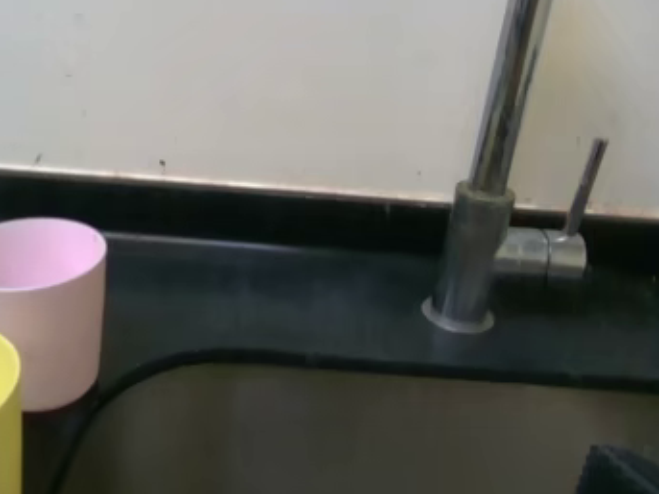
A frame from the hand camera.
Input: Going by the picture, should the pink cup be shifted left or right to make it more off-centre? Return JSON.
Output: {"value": "left"}
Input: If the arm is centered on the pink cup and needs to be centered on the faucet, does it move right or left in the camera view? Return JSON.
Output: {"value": "right"}
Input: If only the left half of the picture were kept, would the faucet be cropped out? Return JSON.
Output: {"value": "yes"}
